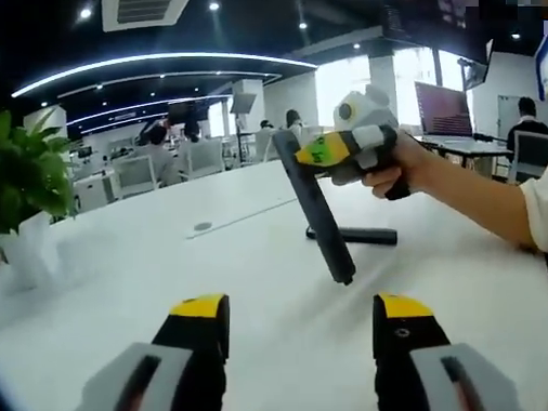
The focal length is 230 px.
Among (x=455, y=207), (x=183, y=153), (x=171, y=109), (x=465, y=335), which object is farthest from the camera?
(x=171, y=109)

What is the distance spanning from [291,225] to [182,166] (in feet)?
7.96

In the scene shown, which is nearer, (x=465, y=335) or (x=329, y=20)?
(x=465, y=335)

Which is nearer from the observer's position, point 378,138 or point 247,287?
point 378,138

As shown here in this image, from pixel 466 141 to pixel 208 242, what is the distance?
3.340ft

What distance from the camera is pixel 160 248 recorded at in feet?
1.31

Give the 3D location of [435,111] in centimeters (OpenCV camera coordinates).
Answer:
(63.9, -37.5, 68.7)

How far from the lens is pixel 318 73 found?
508.5 centimetres

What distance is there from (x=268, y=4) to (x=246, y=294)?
379.0 centimetres

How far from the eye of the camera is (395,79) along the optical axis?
3757 millimetres

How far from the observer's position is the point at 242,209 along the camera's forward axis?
0.56 meters

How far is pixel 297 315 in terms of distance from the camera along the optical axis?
0.719 feet

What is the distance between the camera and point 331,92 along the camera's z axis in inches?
195.17

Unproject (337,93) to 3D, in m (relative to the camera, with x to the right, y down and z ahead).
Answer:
(1.476, -2.694, 4.862)

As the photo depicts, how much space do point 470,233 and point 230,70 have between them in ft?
20.81

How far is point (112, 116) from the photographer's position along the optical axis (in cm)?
510.9

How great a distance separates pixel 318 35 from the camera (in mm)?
3566

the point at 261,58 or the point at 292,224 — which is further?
the point at 261,58

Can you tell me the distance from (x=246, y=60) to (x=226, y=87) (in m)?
1.59

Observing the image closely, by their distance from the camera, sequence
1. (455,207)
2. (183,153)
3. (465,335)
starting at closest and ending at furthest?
(465,335) < (455,207) < (183,153)

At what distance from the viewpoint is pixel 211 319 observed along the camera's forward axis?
8.5 centimetres

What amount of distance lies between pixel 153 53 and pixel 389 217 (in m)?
4.55

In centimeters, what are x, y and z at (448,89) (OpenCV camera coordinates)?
(75.1, -51.0, 68.0)
